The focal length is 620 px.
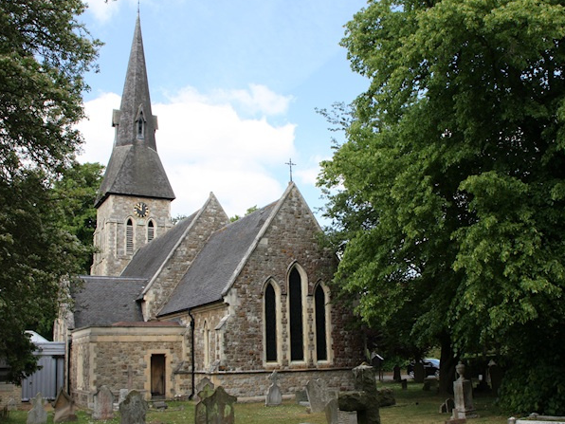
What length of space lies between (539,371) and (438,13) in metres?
8.78

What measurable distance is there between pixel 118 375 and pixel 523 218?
17276 mm

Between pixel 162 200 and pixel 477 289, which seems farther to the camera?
pixel 162 200

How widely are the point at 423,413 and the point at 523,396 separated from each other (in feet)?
10.5

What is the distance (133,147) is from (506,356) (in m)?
28.2

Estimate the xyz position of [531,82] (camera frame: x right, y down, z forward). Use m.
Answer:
(5.98, -3.12, 14.87)

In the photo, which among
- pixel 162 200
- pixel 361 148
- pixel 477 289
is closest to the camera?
pixel 477 289

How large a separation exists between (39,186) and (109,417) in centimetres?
1043

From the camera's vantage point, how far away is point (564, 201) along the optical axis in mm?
14538

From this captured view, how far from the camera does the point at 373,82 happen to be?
16.8 metres

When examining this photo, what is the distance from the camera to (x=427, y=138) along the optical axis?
53.5ft

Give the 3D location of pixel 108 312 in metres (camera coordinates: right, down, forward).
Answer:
(-8.00, 4.63, 28.56)

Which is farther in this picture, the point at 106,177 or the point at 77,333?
the point at 106,177

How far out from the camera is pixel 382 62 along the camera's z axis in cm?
1618

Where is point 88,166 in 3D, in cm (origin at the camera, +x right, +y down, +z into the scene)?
(-1478, -346, 4771)

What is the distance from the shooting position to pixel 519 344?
15.8 m

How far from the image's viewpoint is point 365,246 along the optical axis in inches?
687

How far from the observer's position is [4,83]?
9552 mm

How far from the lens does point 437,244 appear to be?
15642 millimetres

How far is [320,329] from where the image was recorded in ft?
83.8

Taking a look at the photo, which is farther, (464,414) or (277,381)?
(277,381)

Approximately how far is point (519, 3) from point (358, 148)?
23.2ft

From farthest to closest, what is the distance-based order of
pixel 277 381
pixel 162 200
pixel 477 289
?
pixel 162 200, pixel 277 381, pixel 477 289
